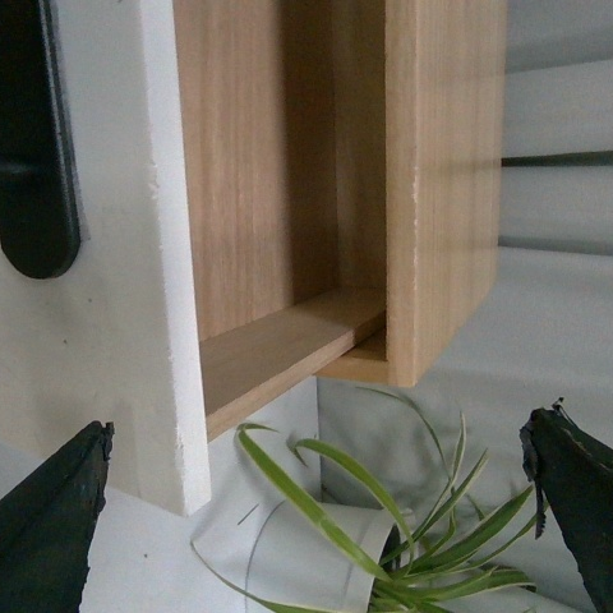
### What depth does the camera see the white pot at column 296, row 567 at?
47.4 cm.

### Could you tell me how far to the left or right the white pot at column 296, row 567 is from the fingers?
Right 3.0 cm.

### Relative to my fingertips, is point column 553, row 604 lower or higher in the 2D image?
Lower.

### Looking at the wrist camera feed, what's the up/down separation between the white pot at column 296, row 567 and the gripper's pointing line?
Down 37.5 cm.

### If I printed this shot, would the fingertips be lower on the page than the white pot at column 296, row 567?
No.

